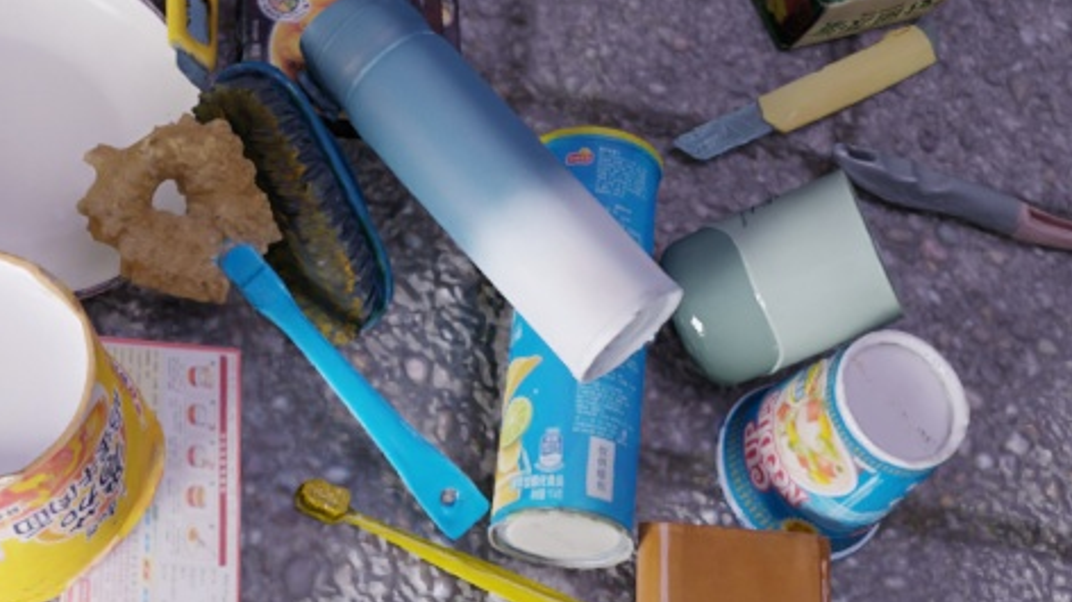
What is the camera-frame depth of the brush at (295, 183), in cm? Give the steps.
Opposite edges: (233, 64), (367, 326)
True size parallel to the image plane ≈ 14.3 cm
Size in pixels = √((367 − 233)² + (326 − 64)²) = 294 px
Focal length ≈ 2080 px
Depth = focal length × true size / size in pixels = 2080 × 14.3 / 294 = 101.2 cm
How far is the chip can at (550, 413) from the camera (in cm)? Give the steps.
Opposite edges: (592, 127), (558, 567)
True size parallel to the image plane ≈ 21.8 cm
Size in pixels = √((592 − 558)² + (567 − 127)²) = 441 px
Depth = focal length × true size / size in pixels = 2080 × 21.8 / 441 = 102.8 cm
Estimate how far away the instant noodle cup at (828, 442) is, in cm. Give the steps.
Opposite edges: (745, 527), (931, 345)
True size parallel to the image plane ≈ 12.9 cm
Size in pixels = √((931 − 745)² + (527 − 345)²) = 260 px
Depth = focal length × true size / size in pixels = 2080 × 12.9 / 260 = 103.2 cm
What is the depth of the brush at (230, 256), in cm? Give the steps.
Opposite edges: (163, 124), (450, 540)
True size parallel to the image plane ≈ 23.4 cm
Size in pixels = √((450 − 163)² + (540 − 124)²) = 505 px
Depth = focal length × true size / size in pixels = 2080 × 23.4 / 505 = 96.4 cm
